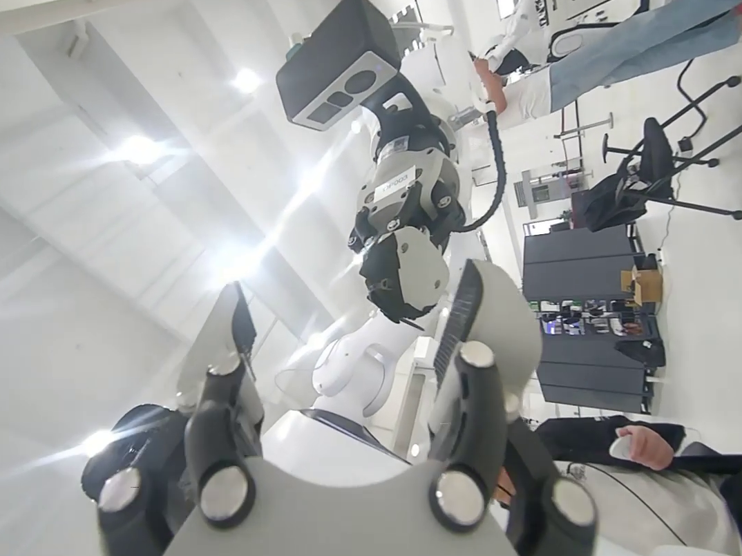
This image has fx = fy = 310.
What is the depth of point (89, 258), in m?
3.705
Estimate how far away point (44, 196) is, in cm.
347.2
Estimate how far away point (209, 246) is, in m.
4.532
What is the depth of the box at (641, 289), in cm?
375.6
